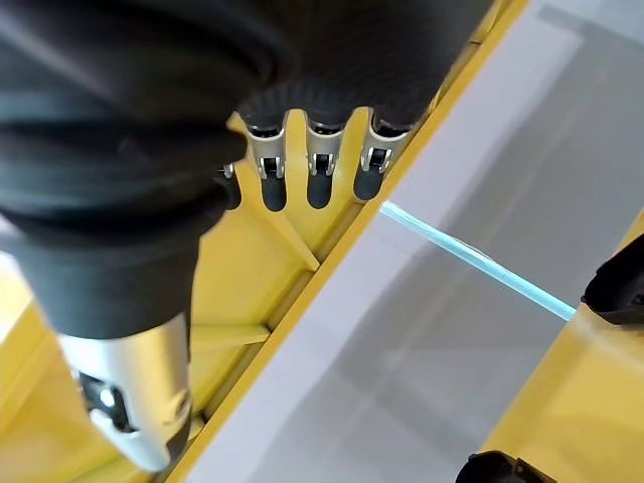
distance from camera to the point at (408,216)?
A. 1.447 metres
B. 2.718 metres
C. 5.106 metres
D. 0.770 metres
D
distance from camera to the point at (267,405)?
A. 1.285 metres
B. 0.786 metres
B
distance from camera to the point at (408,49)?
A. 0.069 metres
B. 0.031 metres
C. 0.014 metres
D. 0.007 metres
A
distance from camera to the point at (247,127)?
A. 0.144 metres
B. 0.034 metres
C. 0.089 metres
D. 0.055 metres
A
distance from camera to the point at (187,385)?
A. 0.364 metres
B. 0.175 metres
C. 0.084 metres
C
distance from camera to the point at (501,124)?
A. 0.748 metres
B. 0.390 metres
A
